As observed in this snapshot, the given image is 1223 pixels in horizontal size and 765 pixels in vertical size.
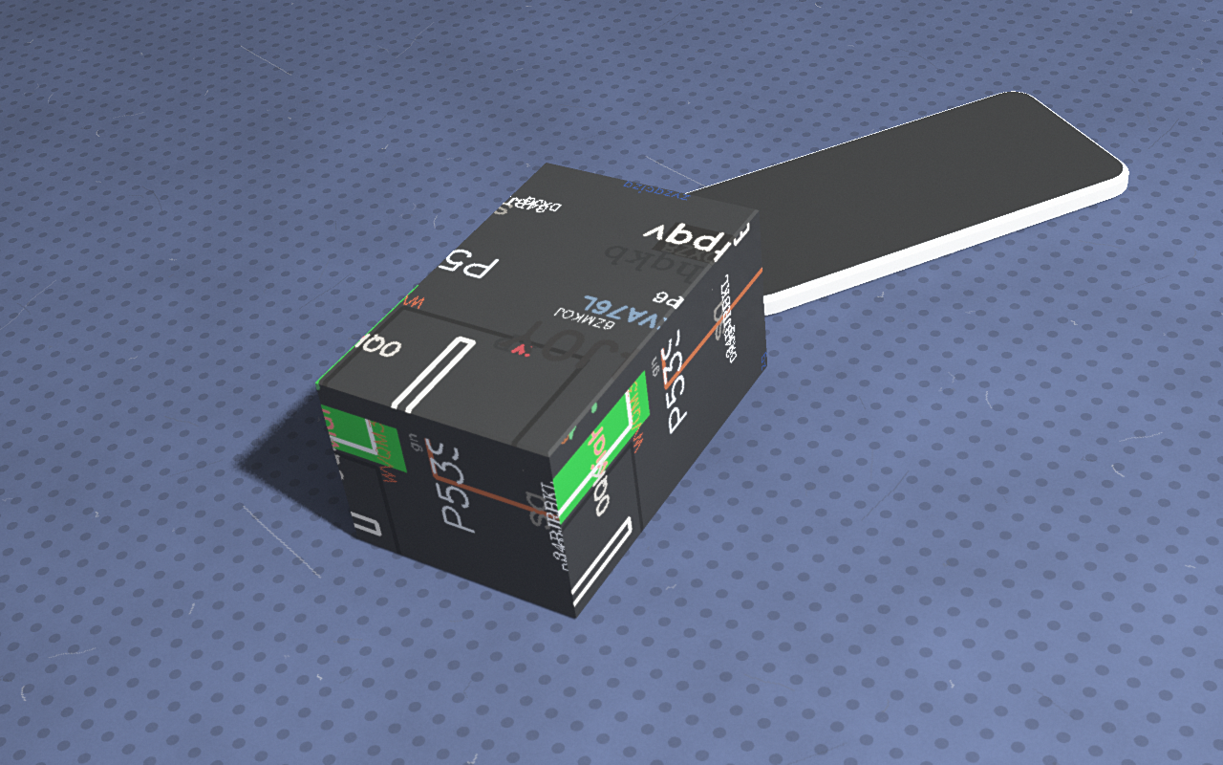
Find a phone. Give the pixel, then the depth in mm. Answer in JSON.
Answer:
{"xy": [916, 194], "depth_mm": 580}

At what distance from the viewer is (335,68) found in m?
0.718

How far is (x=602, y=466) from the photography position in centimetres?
44.0

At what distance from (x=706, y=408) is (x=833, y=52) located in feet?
0.817

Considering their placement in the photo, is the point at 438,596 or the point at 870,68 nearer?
the point at 438,596

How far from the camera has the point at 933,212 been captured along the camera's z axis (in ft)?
1.871

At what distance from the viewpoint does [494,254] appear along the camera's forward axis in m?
0.484

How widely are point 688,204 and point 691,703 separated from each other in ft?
0.504

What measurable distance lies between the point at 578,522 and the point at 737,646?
54mm

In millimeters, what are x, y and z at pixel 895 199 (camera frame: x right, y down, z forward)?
(100, -65, 579)

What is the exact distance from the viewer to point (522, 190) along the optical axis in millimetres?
510

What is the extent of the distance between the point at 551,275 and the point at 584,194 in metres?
0.043

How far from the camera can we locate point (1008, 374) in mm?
512

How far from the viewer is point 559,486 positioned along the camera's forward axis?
0.421 m

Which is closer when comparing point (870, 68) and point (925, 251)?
point (925, 251)

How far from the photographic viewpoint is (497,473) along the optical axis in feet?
1.404

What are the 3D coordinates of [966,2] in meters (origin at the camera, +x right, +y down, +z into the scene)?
(0.153, -0.163, 0.706)

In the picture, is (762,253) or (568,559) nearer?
(568,559)
